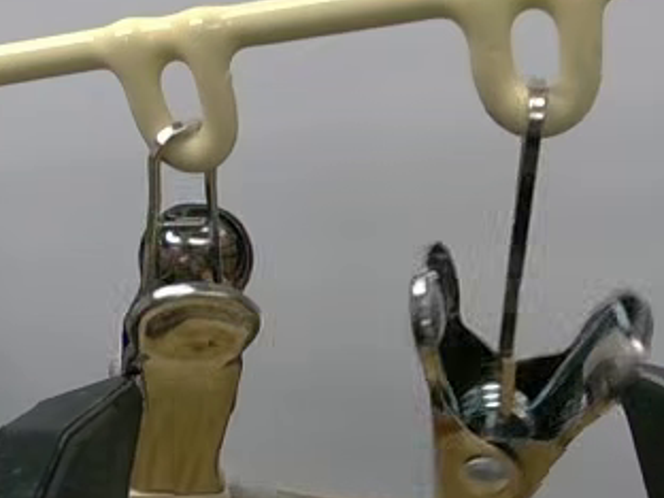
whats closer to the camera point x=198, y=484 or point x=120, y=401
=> Comparing point x=198, y=484 with point x=120, y=401, the nearer to the camera is point x=120, y=401.
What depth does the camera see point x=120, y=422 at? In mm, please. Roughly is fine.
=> Point x=120, y=422 has a depth from the camera of 93 mm.
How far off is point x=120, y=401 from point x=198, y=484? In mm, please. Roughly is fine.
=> The distance from point x=198, y=484 to point x=120, y=401 is 39 mm.
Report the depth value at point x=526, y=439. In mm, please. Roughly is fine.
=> Point x=526, y=439 lies at roughly 113 mm from the camera.
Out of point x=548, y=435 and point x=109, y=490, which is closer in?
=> Between point x=548, y=435 and point x=109, y=490, the one more in the foreground is point x=109, y=490.
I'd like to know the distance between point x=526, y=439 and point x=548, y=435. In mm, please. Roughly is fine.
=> The 3D distance between point x=526, y=439 and point x=548, y=435 comes to 3 mm.
